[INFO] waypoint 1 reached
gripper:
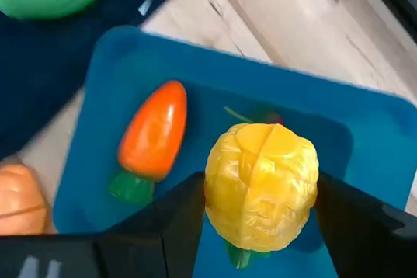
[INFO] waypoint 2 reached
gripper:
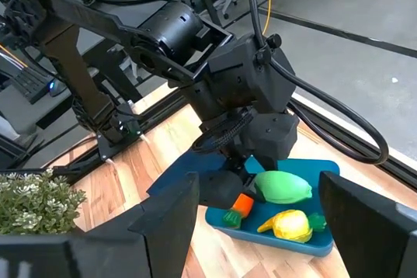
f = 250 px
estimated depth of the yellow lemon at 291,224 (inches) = 13.5
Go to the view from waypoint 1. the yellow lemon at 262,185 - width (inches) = 1.6
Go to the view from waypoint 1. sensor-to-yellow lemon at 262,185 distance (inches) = 3.4
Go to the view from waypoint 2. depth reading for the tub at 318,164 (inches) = 14.9
